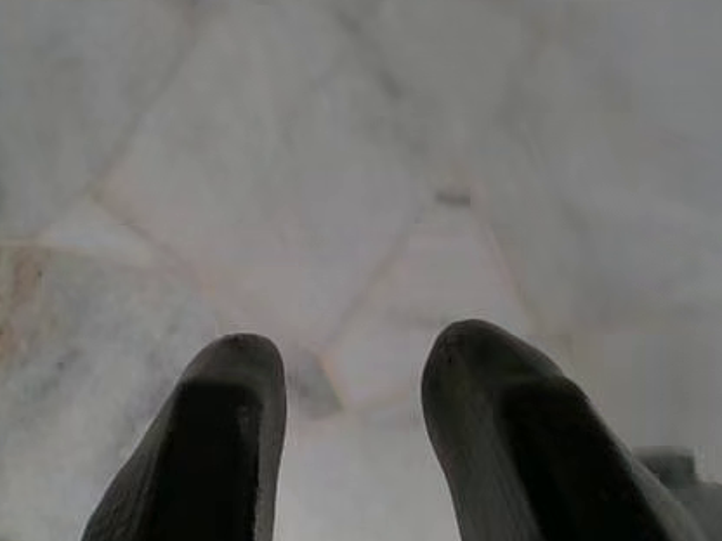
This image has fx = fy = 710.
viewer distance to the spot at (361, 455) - 67.9 centimeters
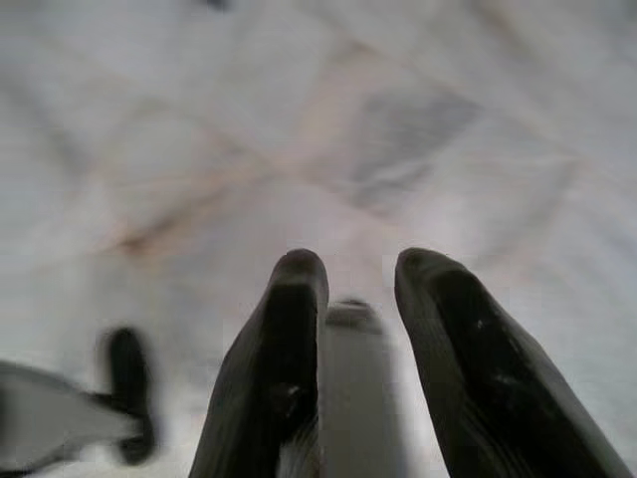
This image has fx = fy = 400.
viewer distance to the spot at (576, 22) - 76.4 centimeters
